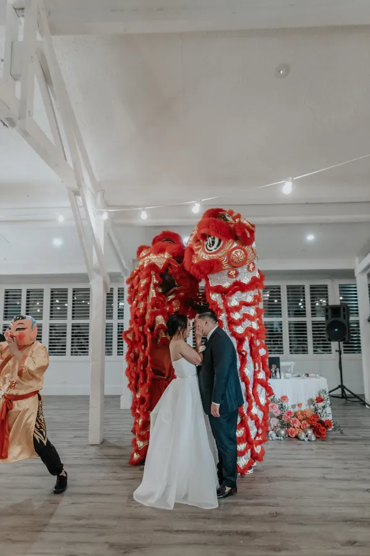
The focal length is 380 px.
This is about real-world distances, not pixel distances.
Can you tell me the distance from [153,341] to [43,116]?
8.38 ft

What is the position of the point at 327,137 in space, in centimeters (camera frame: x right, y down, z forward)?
(156, -154, 414)

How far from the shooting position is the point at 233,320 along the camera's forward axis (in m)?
3.22

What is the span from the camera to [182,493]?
2.65 meters

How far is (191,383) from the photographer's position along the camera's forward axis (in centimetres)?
283

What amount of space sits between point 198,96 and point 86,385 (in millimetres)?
6456

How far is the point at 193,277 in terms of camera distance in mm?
3693

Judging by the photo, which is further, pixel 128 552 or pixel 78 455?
pixel 78 455

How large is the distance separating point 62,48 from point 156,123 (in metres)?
1.14

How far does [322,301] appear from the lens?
27.1 feet

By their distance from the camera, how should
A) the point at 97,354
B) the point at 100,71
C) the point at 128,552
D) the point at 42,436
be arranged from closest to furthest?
the point at 128,552 < the point at 42,436 < the point at 100,71 < the point at 97,354

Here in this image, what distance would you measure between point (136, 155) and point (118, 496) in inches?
137

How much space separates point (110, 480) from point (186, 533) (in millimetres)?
1110

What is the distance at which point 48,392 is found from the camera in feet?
27.0

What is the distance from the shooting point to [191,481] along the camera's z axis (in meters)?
2.64

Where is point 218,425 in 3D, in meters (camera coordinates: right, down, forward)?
(0.24, 1.07, 2.76)

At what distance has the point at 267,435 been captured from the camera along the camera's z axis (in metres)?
4.50

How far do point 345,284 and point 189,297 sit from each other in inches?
224

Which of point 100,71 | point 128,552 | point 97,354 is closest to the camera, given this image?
point 128,552

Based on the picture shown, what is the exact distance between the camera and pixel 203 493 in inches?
102

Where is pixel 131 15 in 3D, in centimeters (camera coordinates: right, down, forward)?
(-37, -183, 264)

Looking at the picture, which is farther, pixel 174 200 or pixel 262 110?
pixel 174 200

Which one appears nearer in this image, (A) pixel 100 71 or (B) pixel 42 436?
(B) pixel 42 436
